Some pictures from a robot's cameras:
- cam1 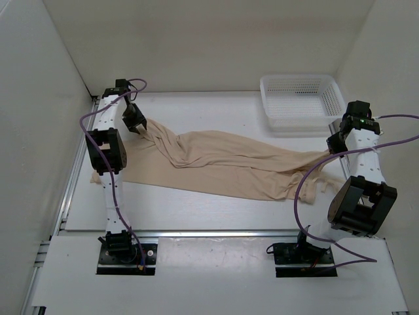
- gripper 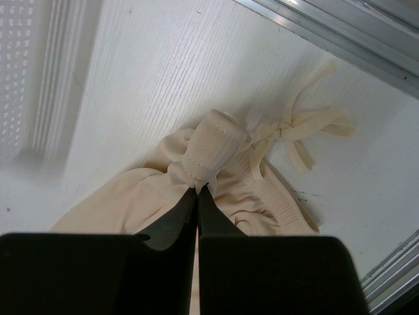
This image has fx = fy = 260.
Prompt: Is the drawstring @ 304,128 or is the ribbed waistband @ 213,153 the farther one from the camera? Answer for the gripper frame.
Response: The drawstring.

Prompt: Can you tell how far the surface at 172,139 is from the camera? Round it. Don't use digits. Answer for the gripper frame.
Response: Twenty-eight centimetres.

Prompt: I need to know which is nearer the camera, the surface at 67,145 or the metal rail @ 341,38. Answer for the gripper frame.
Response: The metal rail @ 341,38.

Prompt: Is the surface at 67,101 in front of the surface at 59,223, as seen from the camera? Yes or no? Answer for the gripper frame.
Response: Yes.

